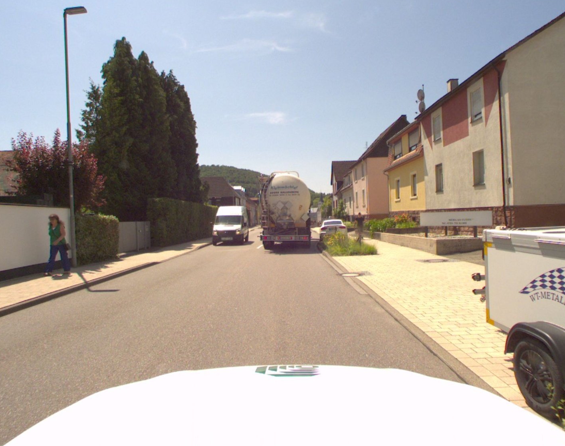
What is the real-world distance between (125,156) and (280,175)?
9.46 metres

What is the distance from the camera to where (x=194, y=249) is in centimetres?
2156

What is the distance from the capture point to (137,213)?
25752 mm

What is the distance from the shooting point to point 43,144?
12412 millimetres

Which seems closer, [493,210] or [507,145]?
[507,145]

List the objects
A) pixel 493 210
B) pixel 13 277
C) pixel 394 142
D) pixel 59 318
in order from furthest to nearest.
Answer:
pixel 394 142, pixel 493 210, pixel 13 277, pixel 59 318

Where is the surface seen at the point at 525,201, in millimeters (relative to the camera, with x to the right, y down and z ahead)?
(8812, -755, 14108)

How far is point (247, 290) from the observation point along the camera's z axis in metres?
8.50

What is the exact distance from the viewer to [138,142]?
2328cm

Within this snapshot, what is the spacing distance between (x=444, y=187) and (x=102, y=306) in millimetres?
17881

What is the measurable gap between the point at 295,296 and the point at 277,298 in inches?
16.9

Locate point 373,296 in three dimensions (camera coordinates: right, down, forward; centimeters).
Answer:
(175, 139, 748)

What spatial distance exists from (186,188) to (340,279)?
69.9 feet

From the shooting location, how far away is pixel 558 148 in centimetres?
1406

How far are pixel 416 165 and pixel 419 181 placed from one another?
4.15 ft

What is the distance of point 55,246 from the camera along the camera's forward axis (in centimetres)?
1065

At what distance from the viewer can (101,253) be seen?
14.5 metres

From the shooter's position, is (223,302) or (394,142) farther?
(394,142)

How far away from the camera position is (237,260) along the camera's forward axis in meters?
15.0

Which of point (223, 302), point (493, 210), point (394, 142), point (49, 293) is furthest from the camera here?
point (394, 142)

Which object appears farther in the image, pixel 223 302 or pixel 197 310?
pixel 223 302

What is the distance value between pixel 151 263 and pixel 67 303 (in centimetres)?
632

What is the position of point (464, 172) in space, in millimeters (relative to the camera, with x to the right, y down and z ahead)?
(8410, -2289, 17938)
